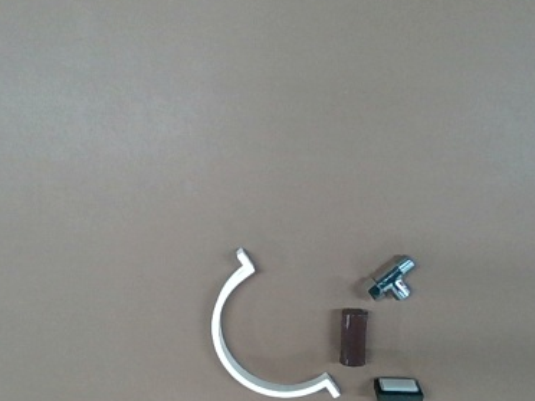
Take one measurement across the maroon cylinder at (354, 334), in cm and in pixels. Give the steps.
Real size ≈ 6.3 cm
Endpoints: (353, 366), (355, 310)
Size in pixels = √((355 - 353)² + (366 - 310)²) = 56 px
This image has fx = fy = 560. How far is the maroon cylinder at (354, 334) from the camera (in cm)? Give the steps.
Depth = focal length × real size / size in pixels = 560 × 6.3 / 56 = 63.0 cm
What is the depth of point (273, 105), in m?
0.596
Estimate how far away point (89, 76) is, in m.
0.598
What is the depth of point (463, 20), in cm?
57.2
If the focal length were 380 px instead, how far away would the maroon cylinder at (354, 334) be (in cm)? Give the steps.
Depth = focal length × real size / size in pixels = 380 × 6.3 / 56 = 42.8 cm
